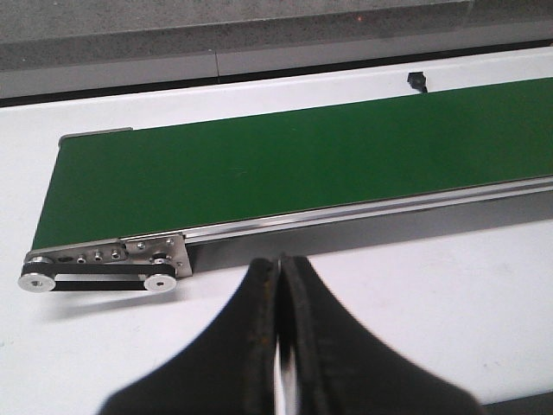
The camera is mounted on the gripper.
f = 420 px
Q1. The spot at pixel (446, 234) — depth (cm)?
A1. About 44 cm.

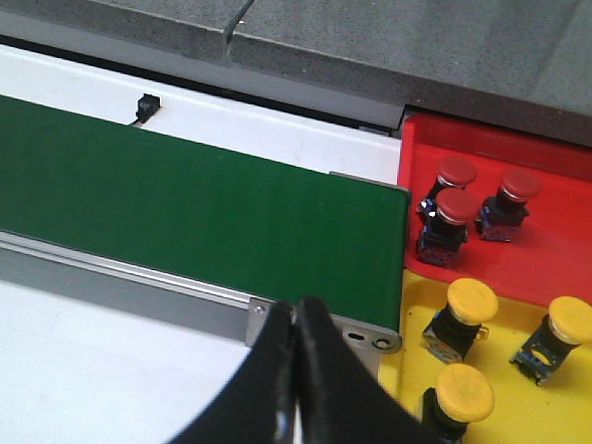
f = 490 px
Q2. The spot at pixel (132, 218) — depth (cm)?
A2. About 40 cm.

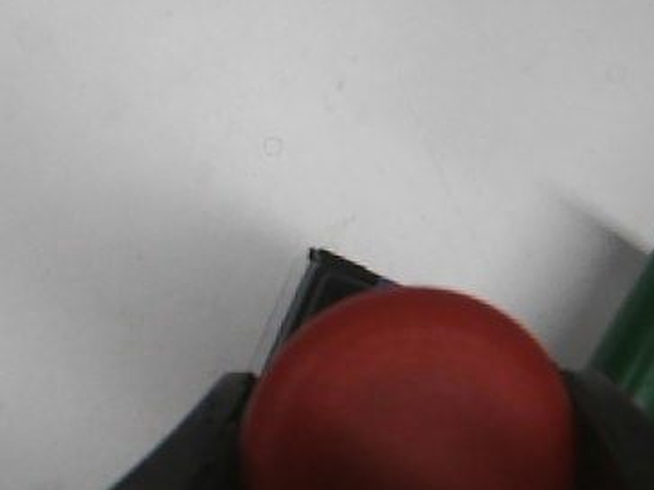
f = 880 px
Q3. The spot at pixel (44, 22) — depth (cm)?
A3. About 24 cm.

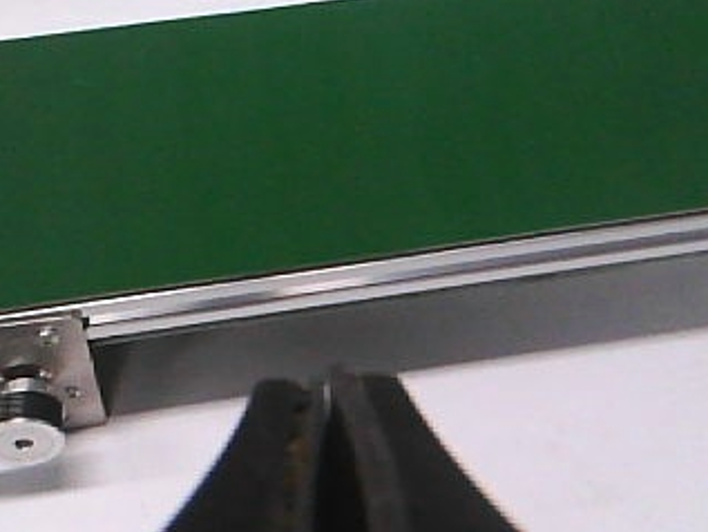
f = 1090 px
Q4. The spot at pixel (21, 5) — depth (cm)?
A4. About 59 cm.

